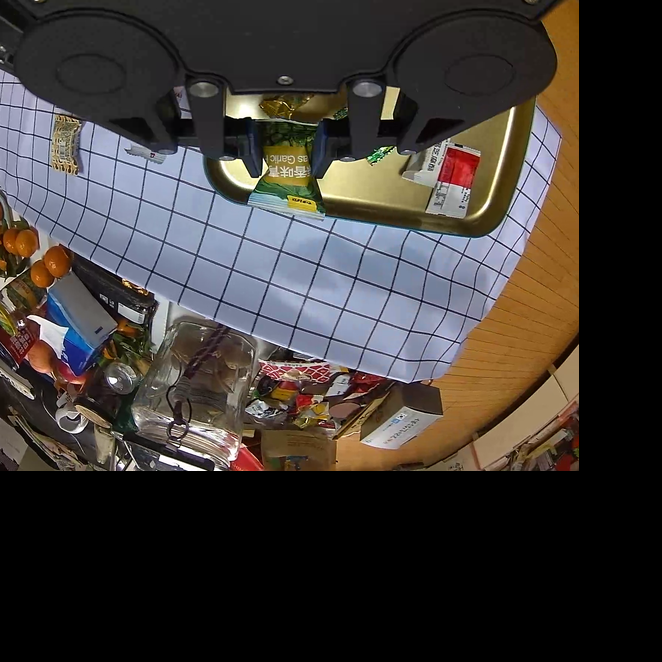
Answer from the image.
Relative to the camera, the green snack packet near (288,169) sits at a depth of 0.145 m.
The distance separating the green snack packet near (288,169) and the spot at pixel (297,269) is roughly 0.154 m.
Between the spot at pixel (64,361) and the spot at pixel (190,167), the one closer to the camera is the spot at pixel (190,167).
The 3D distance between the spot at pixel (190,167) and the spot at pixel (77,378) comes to 0.432 m.
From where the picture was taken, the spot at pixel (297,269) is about 0.282 m away.
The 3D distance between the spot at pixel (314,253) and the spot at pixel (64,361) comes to 0.430 m.
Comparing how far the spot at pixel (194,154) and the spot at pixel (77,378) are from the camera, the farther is the spot at pixel (77,378).
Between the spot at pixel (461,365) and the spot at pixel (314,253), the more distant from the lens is the spot at pixel (461,365).
